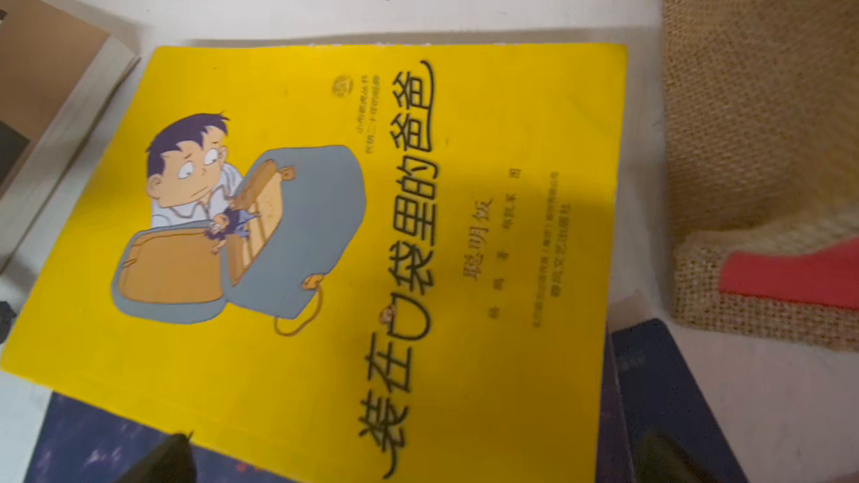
Please check if the yellow cartoon book located at (379, 247)'s width goes beyond 80 millimetres.

yes

